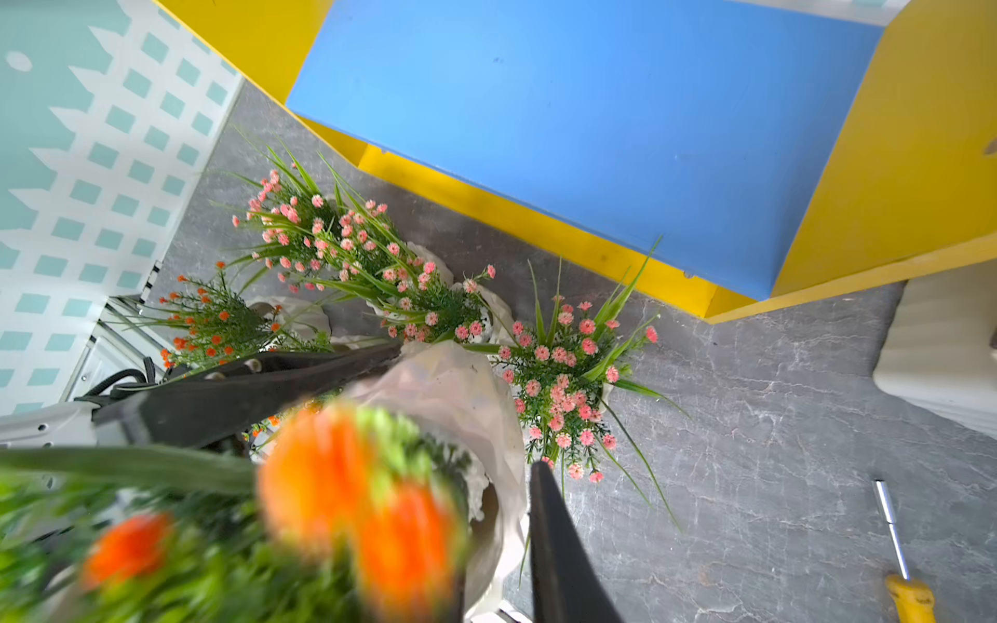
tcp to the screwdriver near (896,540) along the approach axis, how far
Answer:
13.1 cm.
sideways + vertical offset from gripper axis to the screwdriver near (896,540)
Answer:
Right by 36.1 cm; down by 23.0 cm.
